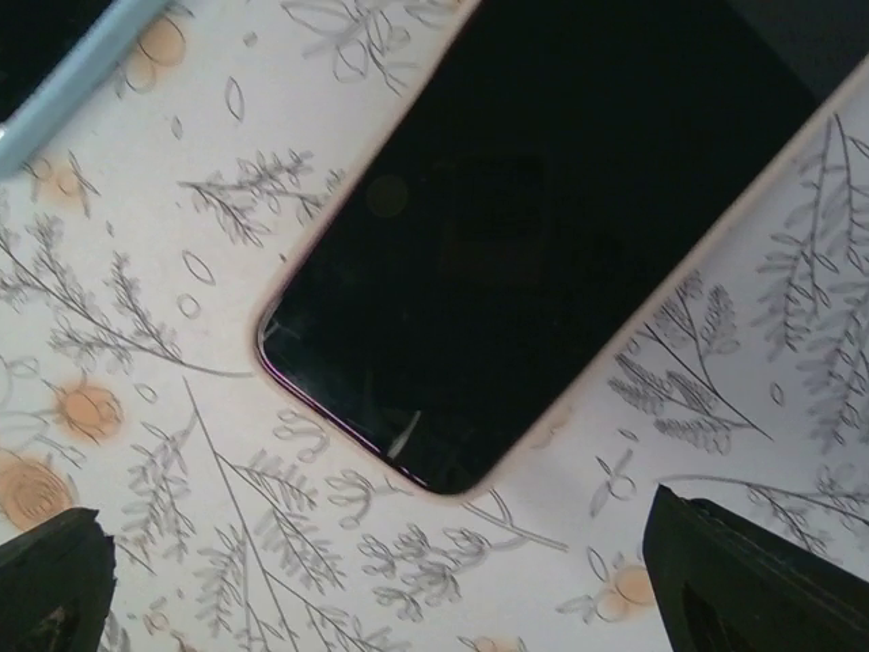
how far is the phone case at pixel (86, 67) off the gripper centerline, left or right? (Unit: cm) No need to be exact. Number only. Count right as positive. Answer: -8
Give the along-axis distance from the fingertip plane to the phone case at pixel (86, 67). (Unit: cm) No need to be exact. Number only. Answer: 8
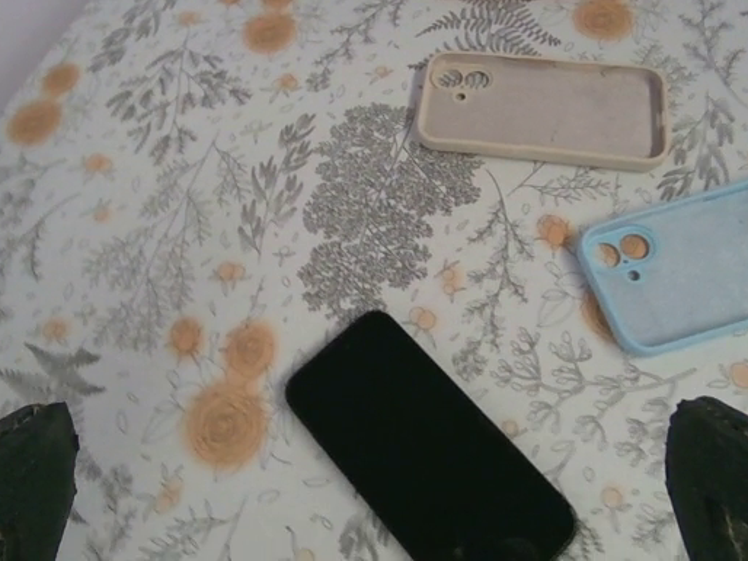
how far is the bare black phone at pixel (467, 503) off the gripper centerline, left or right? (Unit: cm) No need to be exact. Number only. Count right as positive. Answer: 5
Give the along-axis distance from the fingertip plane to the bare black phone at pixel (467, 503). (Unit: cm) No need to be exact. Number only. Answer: 14
